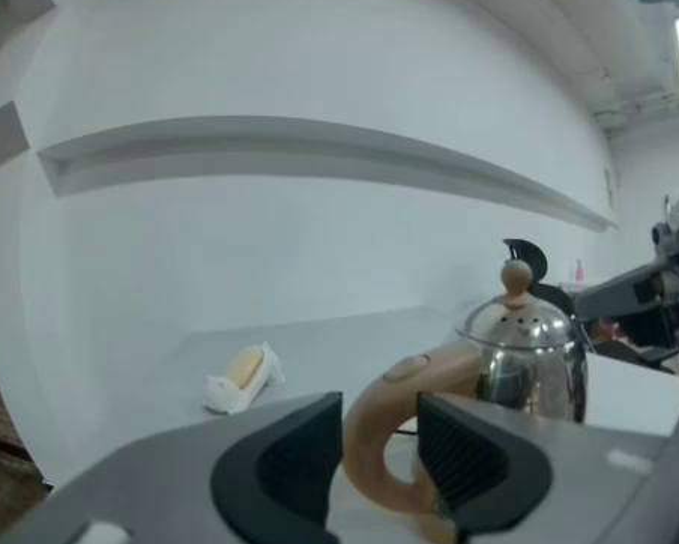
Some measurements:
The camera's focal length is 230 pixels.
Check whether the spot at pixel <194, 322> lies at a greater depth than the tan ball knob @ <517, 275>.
yes

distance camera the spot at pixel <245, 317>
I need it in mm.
Roughly 810 millimetres.

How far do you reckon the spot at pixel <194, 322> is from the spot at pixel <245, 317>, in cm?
I get 19.1 centimetres.

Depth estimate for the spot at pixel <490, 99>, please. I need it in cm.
The spot at pixel <490, 99> sits about 89.0 centimetres away.

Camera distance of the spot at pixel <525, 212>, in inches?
That's 46.5 inches.

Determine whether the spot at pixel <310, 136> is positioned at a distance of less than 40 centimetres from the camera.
no

